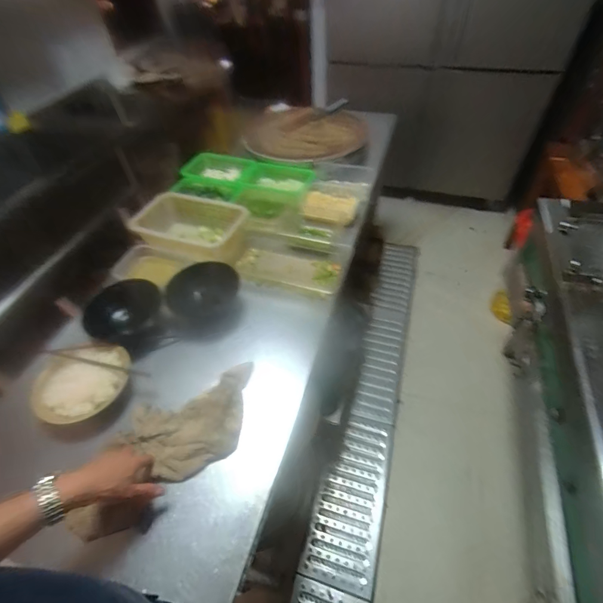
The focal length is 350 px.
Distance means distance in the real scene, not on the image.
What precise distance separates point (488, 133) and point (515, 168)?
0.26 metres

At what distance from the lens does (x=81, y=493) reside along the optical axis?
441 mm

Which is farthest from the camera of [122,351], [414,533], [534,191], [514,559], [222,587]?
[534,191]

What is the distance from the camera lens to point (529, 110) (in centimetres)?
163.3

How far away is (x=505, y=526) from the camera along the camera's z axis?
119.1 cm

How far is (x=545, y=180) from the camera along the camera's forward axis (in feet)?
5.33

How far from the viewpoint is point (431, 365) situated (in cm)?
167.5

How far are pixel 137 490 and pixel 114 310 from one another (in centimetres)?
41.5

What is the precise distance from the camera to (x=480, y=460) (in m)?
1.36

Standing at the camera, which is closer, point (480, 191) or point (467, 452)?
point (467, 452)

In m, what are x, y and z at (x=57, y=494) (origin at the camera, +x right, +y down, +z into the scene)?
(-0.300, 0.236, 0.425)

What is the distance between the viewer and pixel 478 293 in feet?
5.78

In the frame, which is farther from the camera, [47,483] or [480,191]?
[480,191]

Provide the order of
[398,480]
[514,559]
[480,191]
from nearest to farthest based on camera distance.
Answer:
1. [514,559]
2. [398,480]
3. [480,191]

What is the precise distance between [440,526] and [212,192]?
1458 millimetres

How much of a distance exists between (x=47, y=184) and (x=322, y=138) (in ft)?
3.67

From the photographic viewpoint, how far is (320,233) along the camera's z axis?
981mm

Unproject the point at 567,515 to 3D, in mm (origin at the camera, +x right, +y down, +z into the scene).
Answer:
(547, 441, 712)

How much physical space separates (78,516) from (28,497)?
16.9cm

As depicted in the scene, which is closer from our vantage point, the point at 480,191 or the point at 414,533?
the point at 414,533

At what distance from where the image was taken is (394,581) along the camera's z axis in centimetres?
124.6

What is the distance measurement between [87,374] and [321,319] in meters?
0.49

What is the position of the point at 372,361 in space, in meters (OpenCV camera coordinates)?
(0.316, 0.265, 1.530)
